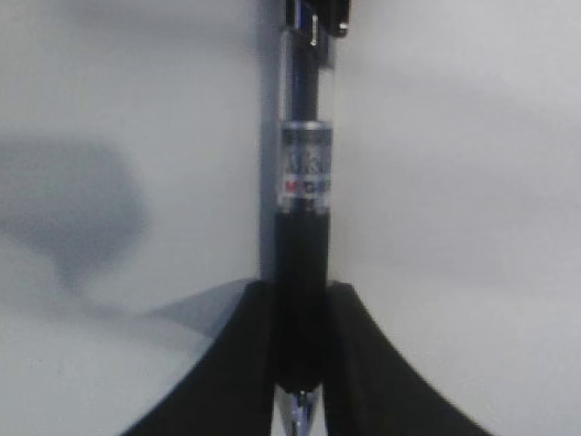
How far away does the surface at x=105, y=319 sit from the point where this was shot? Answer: Its depth is about 11.9 centimetres.
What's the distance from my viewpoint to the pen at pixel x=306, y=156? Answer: Maybe 10.1 centimetres.
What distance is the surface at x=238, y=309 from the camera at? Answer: Estimated at 10.6 centimetres.
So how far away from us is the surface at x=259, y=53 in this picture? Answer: I'd estimate 10.5 centimetres.
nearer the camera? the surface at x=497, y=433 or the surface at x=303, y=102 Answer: It's the surface at x=303, y=102.
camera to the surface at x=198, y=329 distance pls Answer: About 12.0 centimetres.
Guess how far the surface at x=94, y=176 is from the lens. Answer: Its depth is about 11.2 centimetres.
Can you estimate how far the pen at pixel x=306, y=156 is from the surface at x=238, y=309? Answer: ~3.3 centimetres
